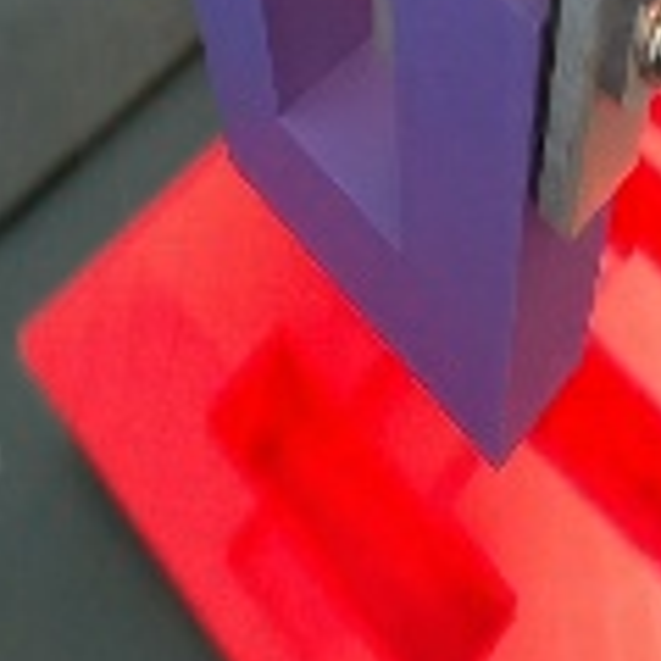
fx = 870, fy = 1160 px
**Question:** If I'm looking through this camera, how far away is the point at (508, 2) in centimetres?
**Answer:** 11.4 cm

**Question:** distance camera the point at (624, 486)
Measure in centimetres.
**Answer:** 30.5 cm

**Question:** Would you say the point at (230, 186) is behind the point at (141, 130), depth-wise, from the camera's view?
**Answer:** No

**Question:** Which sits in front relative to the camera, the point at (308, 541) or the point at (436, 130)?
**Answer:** The point at (436, 130)

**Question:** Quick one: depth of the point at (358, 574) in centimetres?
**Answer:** 30.4 cm

